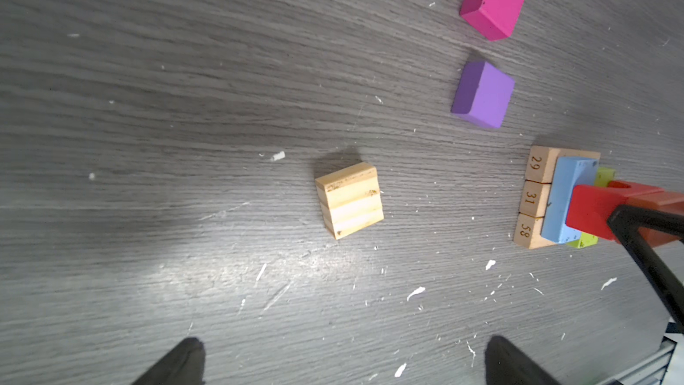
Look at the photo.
Take the tan cube near (x=346, y=188) as the reference point: in the frame, is the purple block near (x=485, y=87) up or down from it?
up
The purple block near (x=485, y=87) is the target. Which way does the tan cube near (x=346, y=188) have to move in the image to reach it, right or left?
right
Relative to the blue block near (x=574, y=172), tell me if the tan cube near (x=346, y=188) is right or left in the image.
left
Is the purple block near (x=485, y=87) less wide than 5.5 cm? Return a boolean.
true
In this photo, would you say the purple block near (x=485, y=87) is down or up from the blue block near (x=574, y=172)?
up
Is the tan cube near (x=346, y=188) more than 1 cm wide? Return a boolean.
true
